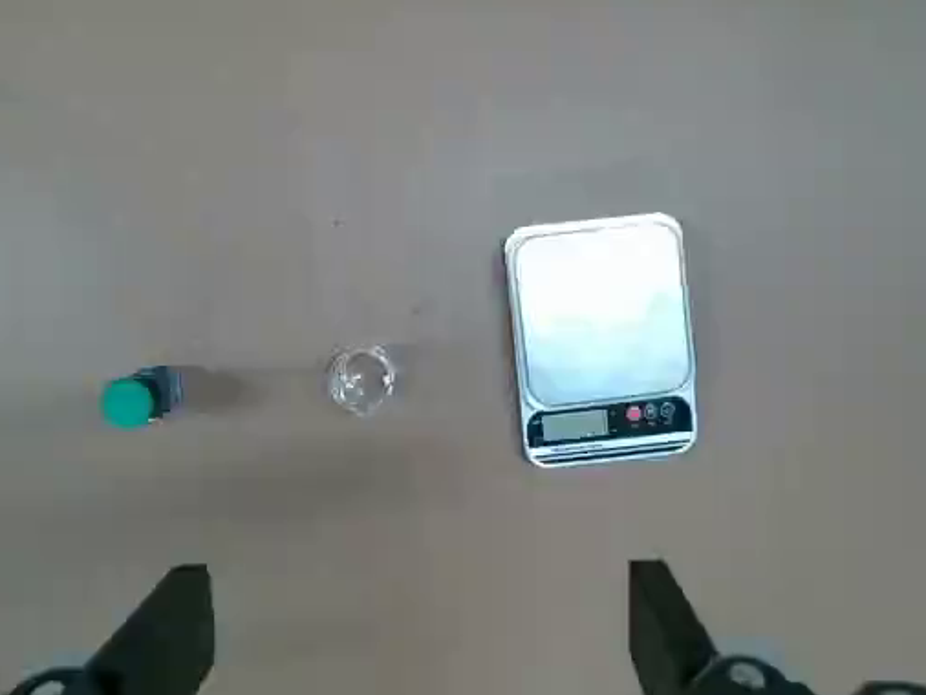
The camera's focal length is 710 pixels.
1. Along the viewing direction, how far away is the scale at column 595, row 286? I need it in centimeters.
57.3 centimeters
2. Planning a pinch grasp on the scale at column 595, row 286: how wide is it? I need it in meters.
0.145 meters
